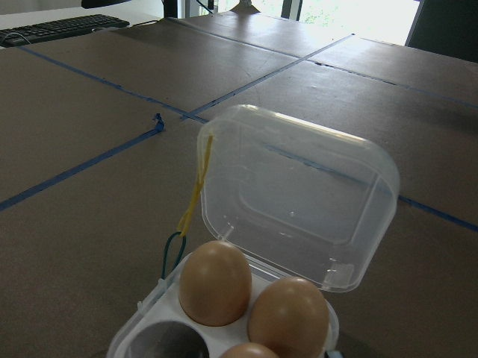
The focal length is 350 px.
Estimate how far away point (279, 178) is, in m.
0.203
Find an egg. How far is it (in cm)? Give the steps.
Position in the image: (216, 277)
Edge pixels: (215, 241), (215, 326)
Span in the image = 326 - 241 = 85 px
Physical span ≈ 4.5 cm
Distance from the camera = focal length × physical span / span in the image = 350 × 4.5 / 85 = 18.5 cm
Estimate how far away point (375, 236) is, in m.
0.199
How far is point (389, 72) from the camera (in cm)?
76.2
